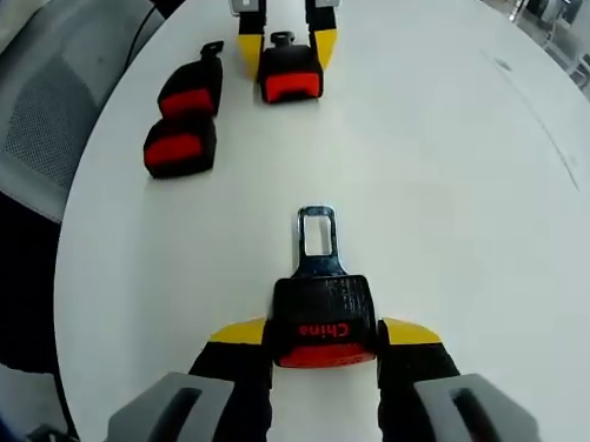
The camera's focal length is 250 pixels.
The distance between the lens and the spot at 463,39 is 324 mm.
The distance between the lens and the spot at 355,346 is 105 mm.
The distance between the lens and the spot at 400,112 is 208 mm.
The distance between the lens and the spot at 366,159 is 182 mm.
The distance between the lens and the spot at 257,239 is 156 mm.
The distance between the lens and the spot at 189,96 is 168 mm.
